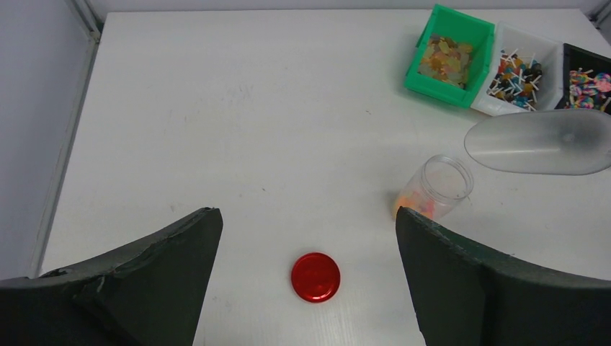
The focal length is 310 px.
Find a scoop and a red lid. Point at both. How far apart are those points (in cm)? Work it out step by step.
Scoop: pixel (546, 142), depth ≈ 27.1 cm
Red lid: pixel (315, 274), depth ≈ 41.3 cm
Offset across the image ≈ 25.7 cm
Depth offset = 41.3 - 27.1 = 14.2 cm
Straight-line distance = √(offset across the image² + depth offset²) = √(25.7² + 14.2²) = 29.4 cm
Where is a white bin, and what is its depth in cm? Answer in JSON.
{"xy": [512, 39], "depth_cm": 58.1}
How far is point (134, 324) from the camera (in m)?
0.078
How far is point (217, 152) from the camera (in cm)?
50.4
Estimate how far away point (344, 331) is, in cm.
39.2
